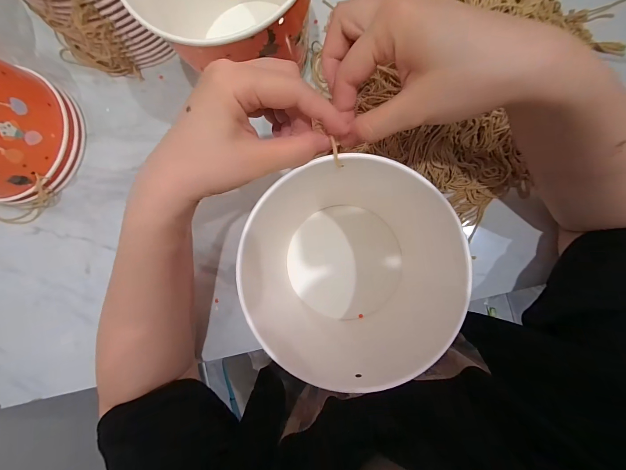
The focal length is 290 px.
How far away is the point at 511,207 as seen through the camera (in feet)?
1.117

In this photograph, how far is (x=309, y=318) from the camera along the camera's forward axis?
0.953ft

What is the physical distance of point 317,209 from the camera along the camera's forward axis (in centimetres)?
32.9

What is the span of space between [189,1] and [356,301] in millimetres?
364

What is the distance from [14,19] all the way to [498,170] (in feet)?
2.006

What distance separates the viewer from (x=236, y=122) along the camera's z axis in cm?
17.6

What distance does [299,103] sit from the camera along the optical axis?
18.0 cm

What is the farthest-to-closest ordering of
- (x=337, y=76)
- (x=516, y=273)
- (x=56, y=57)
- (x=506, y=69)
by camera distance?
(x=56, y=57) > (x=516, y=273) > (x=337, y=76) > (x=506, y=69)

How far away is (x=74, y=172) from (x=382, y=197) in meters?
0.383

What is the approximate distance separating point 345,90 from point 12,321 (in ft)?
1.565

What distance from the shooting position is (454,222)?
0.199m

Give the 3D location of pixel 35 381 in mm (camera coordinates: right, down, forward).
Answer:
(-348, 183, 358)

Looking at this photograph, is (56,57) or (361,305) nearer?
(361,305)

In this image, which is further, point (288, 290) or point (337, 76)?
point (288, 290)

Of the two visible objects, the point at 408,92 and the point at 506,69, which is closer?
the point at 506,69

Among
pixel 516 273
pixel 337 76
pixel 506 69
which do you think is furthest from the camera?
pixel 516 273

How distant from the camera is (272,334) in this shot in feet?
0.712

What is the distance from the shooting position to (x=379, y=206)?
0.328 meters

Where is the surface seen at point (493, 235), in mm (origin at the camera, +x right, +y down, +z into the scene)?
(208, 0, 328)

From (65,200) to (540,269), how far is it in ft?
1.894

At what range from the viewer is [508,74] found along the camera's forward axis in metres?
0.143

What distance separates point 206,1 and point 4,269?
0.407 meters

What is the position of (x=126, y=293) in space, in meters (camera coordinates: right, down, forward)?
(-0.142, 0.044, 0.217)
